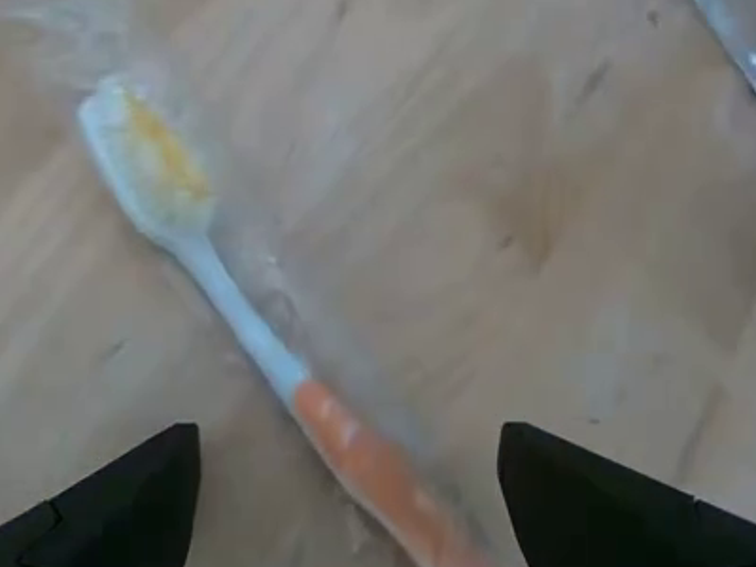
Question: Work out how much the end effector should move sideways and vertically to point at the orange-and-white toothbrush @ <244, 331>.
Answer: 1.9 cm left, 1.6 cm up

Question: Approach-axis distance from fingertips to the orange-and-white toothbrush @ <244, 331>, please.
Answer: 1.4 cm

